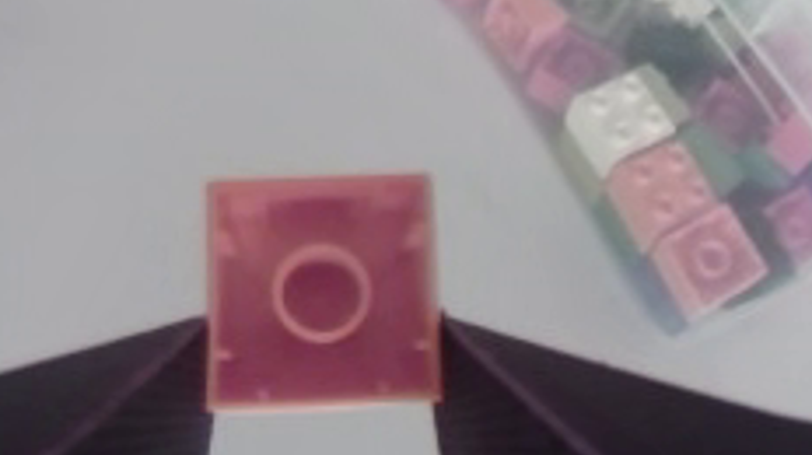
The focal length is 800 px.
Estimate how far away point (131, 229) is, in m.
0.32
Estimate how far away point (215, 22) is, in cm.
37.7
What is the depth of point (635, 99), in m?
0.26
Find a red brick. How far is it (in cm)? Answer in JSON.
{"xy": [323, 281], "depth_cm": 10.2}
